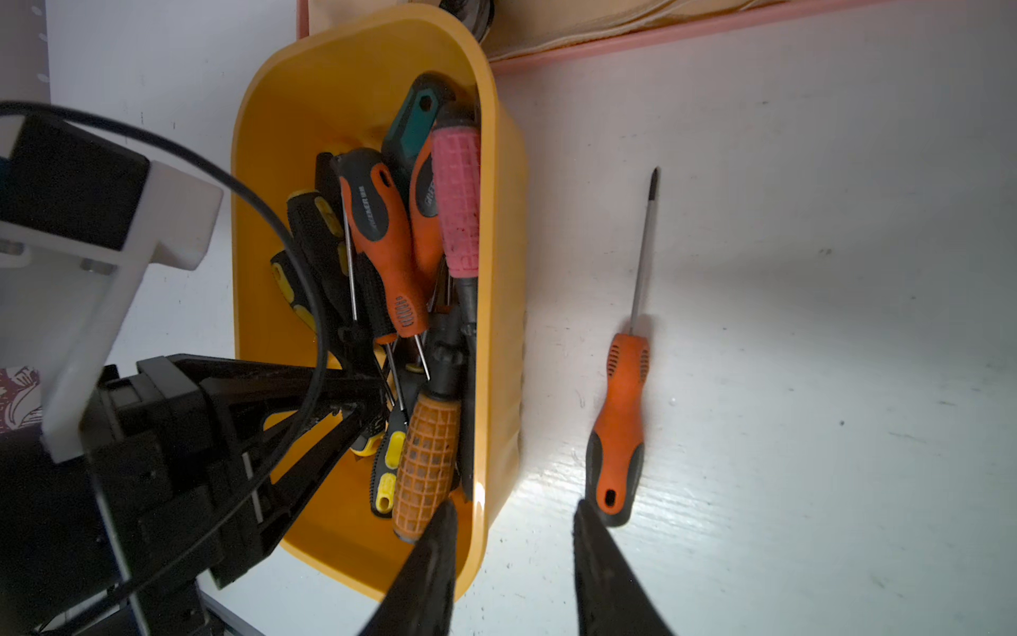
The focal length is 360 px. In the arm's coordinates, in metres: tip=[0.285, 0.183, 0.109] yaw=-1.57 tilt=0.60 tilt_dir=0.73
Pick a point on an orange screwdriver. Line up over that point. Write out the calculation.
Orange screwdriver: at (612, 449)
Going straight down, the gripper lands at: (590, 414)
Offset right in the picture: about 0.015 m
Offset up in the picture: about -0.006 m
Picture right, in the arm's axes = (cos(yaw), sin(yaw)) = (cos(-1.57), sin(-1.57)) = (0.001, -1.000)
Picture up, in the arm's axes = (-sin(yaw), cos(yaw)) = (1.000, 0.001)
Move = offset right * picture right + offset up * picture up = 0.015 * (0.001, -1.000) + (-0.006) * (1.000, 0.001) = (-0.006, -0.015) m
Goal = tip + move = (0.285, 0.183) + (-0.006, -0.015) = (0.279, 0.168) m
Distance to move = sqrt((-0.006)^2 + (-0.015)^2) = 0.016 m
Lined up before moving (within 0.02 m)? 0.016 < 0.02, so yes
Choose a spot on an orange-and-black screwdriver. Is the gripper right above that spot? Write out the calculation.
Orange-and-black screwdriver: at (372, 202)
Going straight down, the gripper lands at: (590, 414)
Offset right in the picture: about -0.093 m
Offset up in the picture: about 0.098 m
Picture right, in the arm's axes = (cos(yaw), sin(yaw)) = (cos(-1.57), sin(-1.57)) = (0.001, -1.000)
Picture up, in the arm's axes = (-sin(yaw), cos(yaw)) = (1.000, 0.001)
Move = offset right * picture right + offset up * picture up = -0.093 * (0.001, -1.000) + 0.098 * (1.000, 0.001) = (0.098, 0.093) m
Goal = tip + move = (0.285, 0.183) + (0.098, 0.093) = (0.383, 0.276) m
Distance to move = sqrt(0.098^2 + 0.093^2) = 0.135 m
Lined up (within 0.02 m)? 0.135 >= 0.02, so no
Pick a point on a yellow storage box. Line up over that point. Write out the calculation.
Yellow storage box: at (326, 94)
Going straight down, the gripper lands at: (590, 414)
Offset right in the picture: about -0.142 m
Offset up in the picture: about 0.163 m
Picture right, in the arm's axes = (cos(yaw), sin(yaw)) = (cos(-1.57), sin(-1.57)) = (0.001, -1.000)
Picture up, in the arm's axes = (-sin(yaw), cos(yaw)) = (1.000, 0.001)
Move = offset right * picture right + offset up * picture up = -0.142 * (0.001, -1.000) + 0.163 * (1.000, 0.001) = (0.163, 0.142) m
Goal = tip + move = (0.285, 0.183) + (0.163, 0.142) = (0.448, 0.325) m
Distance to move = sqrt(0.163^2 + 0.142^2) = 0.216 m
Lined up before moving (within 0.02 m)? 0.216 >= 0.02, so no
